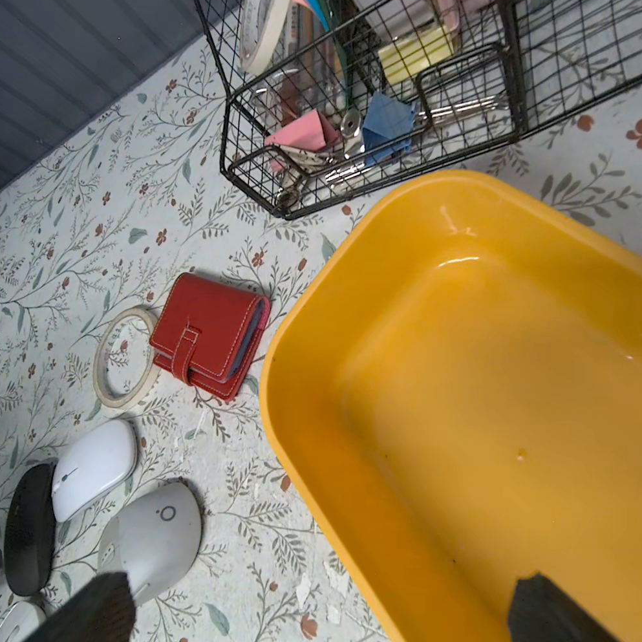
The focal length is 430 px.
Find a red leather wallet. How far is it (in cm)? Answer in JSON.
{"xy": [212, 323], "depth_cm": 34.0}
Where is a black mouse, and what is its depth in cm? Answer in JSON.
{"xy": [31, 514], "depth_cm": 40.7}
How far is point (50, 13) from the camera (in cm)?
50.3
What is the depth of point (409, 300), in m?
0.273
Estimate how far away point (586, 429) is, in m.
0.210
